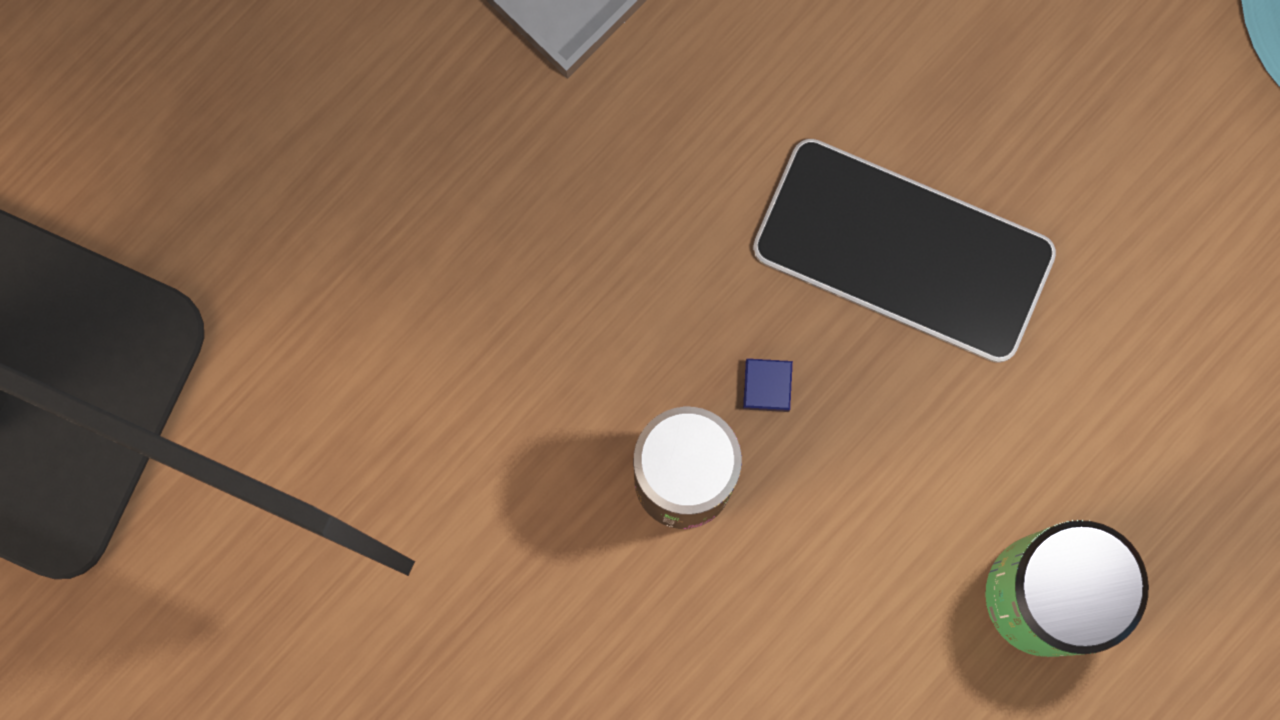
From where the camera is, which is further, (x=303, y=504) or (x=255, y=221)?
(x=255, y=221)

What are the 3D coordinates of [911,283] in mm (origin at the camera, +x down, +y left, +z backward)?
(-41, -147, -1437)

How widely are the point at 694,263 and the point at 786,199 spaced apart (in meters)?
0.061

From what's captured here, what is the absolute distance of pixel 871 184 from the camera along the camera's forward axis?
56.82 inches

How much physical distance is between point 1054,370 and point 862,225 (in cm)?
13.1

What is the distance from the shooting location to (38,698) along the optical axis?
141.8 centimetres

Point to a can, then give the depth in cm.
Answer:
(686, 467), 129.8 cm

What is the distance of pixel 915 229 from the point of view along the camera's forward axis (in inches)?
56.70

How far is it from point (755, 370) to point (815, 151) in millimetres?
125

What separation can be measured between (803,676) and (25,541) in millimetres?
423

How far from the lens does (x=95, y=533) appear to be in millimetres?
1419

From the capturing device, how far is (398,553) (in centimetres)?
119.5

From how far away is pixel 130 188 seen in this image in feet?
4.763

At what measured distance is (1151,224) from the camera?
4.753 feet

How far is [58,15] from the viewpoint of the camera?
146.4cm

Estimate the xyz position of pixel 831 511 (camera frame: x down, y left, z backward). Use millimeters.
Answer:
(82, -103, -1430)
